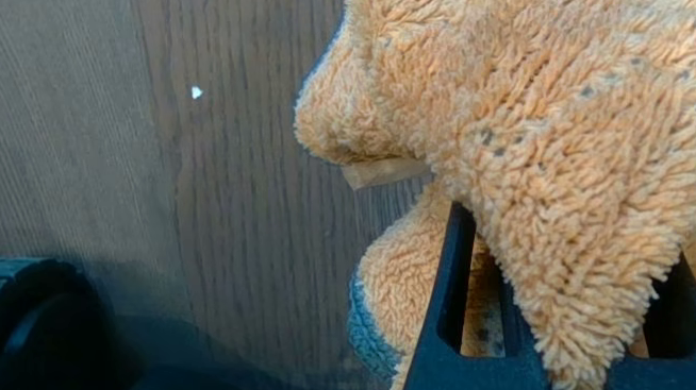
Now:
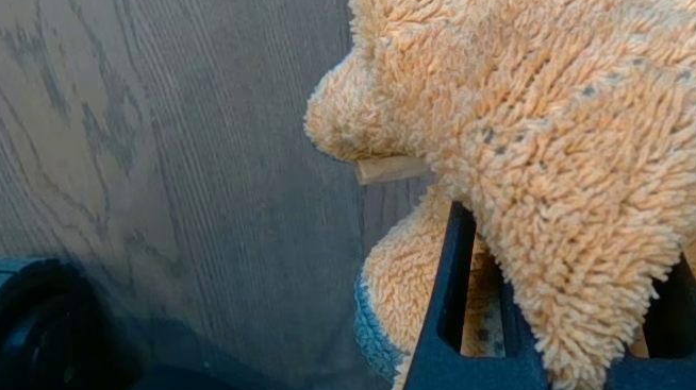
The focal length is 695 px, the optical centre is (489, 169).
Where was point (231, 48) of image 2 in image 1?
[31, 47]
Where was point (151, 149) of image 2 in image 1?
out of view
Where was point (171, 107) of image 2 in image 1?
out of view
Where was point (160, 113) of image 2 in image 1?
out of view
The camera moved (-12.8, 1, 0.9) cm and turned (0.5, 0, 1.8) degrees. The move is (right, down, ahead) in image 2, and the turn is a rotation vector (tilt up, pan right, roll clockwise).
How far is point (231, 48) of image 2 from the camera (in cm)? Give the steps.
Same point in image 1: (31, 47)
Lens distortion: small
Corrected for the turn = (31, 47) rotated by (-0.5, 0, -1.8) degrees = (28, 68)
Parallax in x = 28 − 231 = -203 px
Pixels from centre = 28 − 489 = -461 px
Depth = (focal length × move right − pixels from centre × move ahead) ÷ parallax = (695 × (-12.8) − (-461) × 0.9) ÷ (-203) = (-8896 − (-414.9)) ÷ (-203) = -8481.1 ÷ (-203) = 41.8 cm
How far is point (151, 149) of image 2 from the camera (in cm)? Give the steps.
Same point in image 1: out of view, so can't triangulate
Depth ≈ 44.2 cm
